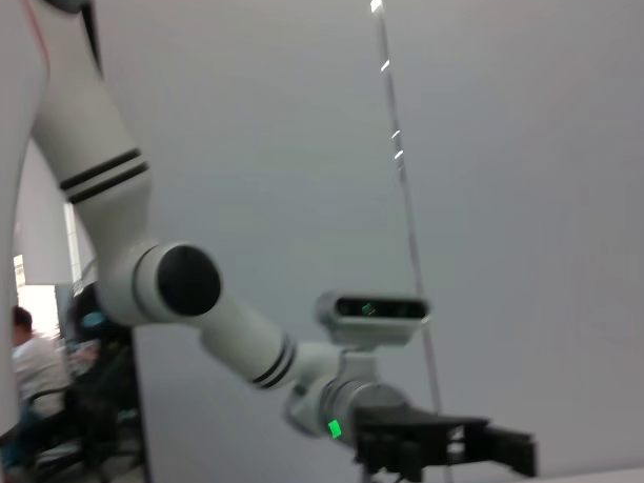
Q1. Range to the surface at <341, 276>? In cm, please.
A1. 87.5

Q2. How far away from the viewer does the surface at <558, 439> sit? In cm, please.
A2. 86.5

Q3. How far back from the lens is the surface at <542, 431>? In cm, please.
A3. 86.5

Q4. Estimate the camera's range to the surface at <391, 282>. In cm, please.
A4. 87.5

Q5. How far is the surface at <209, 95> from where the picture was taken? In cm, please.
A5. 88.7

